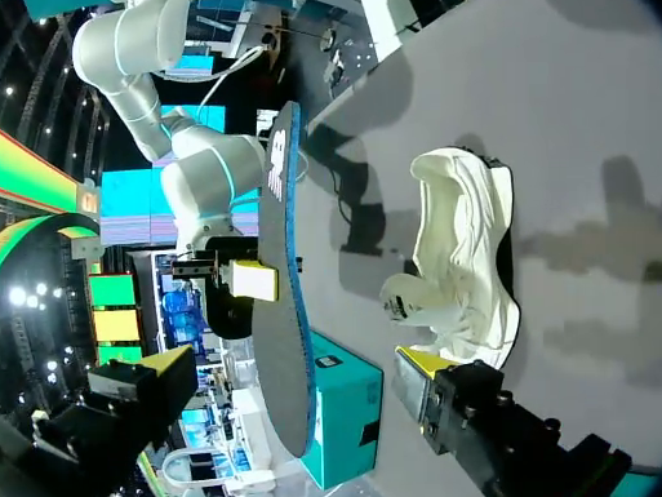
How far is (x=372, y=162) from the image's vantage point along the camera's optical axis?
20.18 inches

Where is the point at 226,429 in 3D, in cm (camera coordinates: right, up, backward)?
(-211.1, -380.8, -451.1)

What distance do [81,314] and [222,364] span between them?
3.780 meters

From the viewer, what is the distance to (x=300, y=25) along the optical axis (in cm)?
235.1

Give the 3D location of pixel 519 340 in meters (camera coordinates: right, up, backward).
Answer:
(0.235, -0.109, -0.264)

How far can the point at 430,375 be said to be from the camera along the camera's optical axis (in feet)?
0.259

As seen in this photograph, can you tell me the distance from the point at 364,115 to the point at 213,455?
6.300 m

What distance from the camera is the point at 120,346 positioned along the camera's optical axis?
4681mm

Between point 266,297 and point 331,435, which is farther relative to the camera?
point 331,435

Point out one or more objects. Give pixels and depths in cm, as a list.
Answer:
- shoe (466,267): 23.6 cm
- insole (283,319): 16.6 cm

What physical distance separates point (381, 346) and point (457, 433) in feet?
1.567

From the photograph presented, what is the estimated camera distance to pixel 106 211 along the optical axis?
1.657 metres

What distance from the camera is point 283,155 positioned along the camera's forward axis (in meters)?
0.171

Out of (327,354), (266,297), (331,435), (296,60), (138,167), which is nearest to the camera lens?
(266,297)

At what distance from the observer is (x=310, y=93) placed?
7.537 ft

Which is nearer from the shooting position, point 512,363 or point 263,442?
point 512,363

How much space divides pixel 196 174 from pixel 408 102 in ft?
1.189

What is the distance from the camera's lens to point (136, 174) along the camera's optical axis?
179.1 cm
